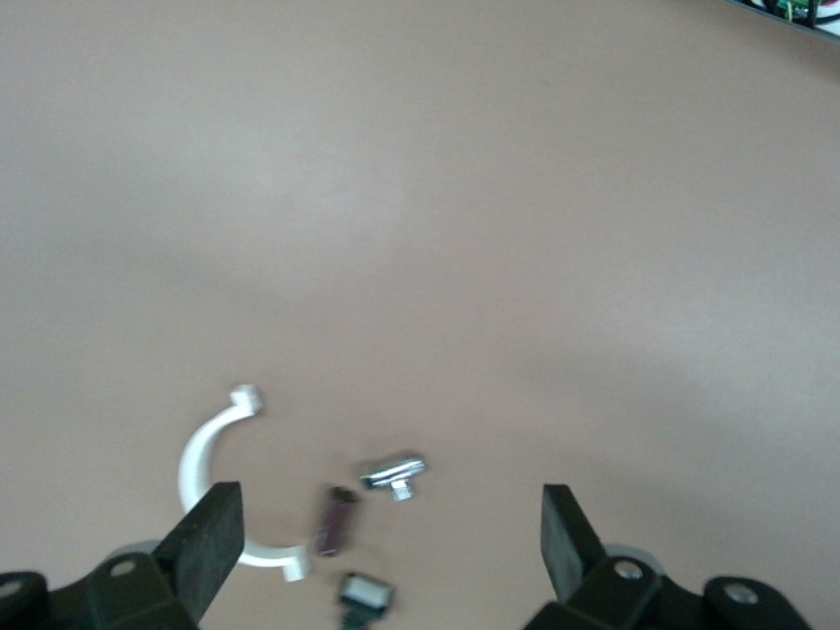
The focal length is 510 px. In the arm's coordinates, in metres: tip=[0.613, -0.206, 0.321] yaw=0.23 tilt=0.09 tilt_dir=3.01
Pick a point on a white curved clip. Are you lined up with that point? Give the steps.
White curved clip: pixel (193, 469)
Spot straight below the gripper: (443, 366)
Error right in the picture ≈ -0.251 m
Error up in the picture ≈ -0.101 m
Picture right, in the arm's axes = (cos(yaw), sin(yaw)) = (cos(0.23), sin(0.23)) = (0.974, 0.228)
Picture up, in the arm's axes = (-sin(yaw), cos(yaw)) = (-0.228, 0.974)
Move = error right × picture right + error up × picture up = -0.251 × (0.974, 0.228) + (-0.101) × (-0.228, 0.974) = (-0.221, -0.156) m
Goal = tip + move = (0.613, -0.206) + (-0.221, -0.156) = (0.392, -0.362) m
Distance to move = √((-0.221)² + (-0.156)²) = 0.271 m
Lined up (within 0.02 m)? 0.271 ≥ 0.02, so no
